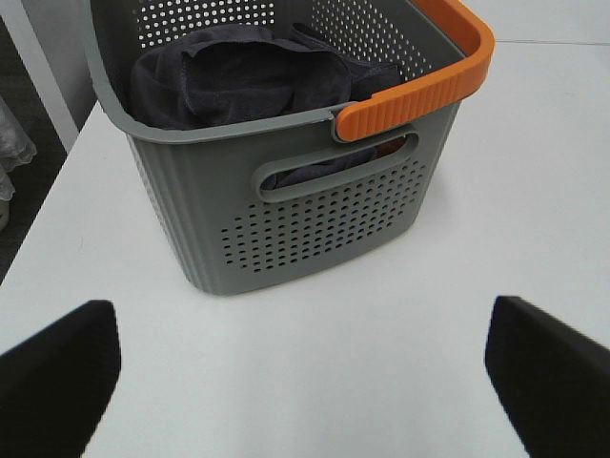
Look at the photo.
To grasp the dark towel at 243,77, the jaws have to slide left.
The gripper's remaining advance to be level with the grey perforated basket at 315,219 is 224 mm.
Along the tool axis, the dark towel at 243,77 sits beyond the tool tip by 356 mm.
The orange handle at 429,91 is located 213 mm from the end effector's fingertips.
